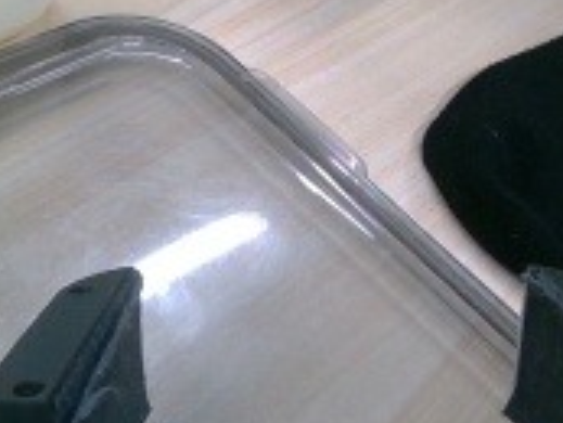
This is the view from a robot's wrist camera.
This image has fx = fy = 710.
Need to know if the surface at (314, 388) is further from the camera than the surface at (522, 235).
=> no
Tell me: the surface at (222, 248) or the surface at (525, 53), which is nearer the camera?
=> the surface at (222, 248)
Depth of the surface at (157, 118) from the viewer?
=> 18.1 cm
From the camera, how far is the surface at (369, 268)?
=> 17.3 cm
Compute the norm of the vector from the surface at (314, 388) to the surface at (525, 53).
=> 15.1 cm
